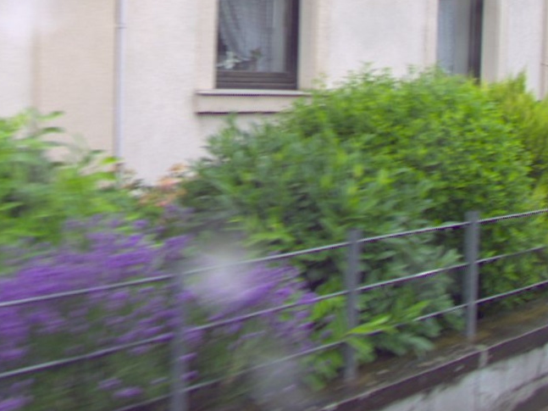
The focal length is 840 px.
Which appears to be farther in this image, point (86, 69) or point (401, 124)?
point (86, 69)

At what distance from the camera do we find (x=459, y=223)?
171 inches

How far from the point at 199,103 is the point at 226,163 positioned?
164 centimetres

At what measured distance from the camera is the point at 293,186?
12.9ft

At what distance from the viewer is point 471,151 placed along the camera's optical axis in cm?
456

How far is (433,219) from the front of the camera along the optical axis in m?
4.06

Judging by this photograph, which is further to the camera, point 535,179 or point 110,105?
point 110,105

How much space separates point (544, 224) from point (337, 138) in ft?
3.56

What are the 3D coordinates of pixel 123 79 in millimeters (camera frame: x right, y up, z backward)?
(-951, 768, -5239)

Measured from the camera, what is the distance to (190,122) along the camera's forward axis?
5.77 metres

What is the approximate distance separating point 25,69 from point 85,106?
461 mm

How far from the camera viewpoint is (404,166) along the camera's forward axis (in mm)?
4419

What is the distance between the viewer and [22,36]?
4708 mm

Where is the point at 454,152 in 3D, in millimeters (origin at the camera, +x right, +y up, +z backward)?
(890, 269, -4484)

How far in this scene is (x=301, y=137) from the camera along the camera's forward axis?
4.69 meters

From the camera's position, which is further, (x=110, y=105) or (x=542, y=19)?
(x=542, y=19)

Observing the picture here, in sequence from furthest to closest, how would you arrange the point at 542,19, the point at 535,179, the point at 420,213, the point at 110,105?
the point at 542,19 > the point at 110,105 > the point at 535,179 > the point at 420,213

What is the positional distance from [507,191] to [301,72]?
2472 millimetres

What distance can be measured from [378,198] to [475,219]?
807 mm

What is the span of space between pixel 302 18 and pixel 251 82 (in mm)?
772

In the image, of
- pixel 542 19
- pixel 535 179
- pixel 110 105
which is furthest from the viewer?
pixel 542 19

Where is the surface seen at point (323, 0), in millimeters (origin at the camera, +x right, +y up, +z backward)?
(371, 1533, -6613)

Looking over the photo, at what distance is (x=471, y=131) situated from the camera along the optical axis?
15.0 feet
